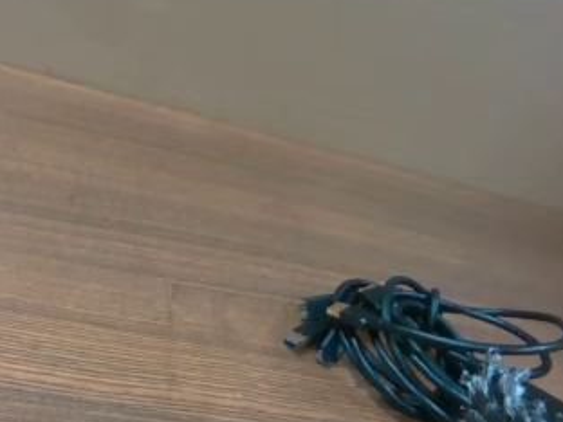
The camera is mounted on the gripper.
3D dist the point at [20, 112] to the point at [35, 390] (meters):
0.29
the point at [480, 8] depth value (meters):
0.62
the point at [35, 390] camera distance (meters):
0.27
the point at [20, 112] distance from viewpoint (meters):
0.48
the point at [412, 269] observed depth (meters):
0.52
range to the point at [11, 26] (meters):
0.53
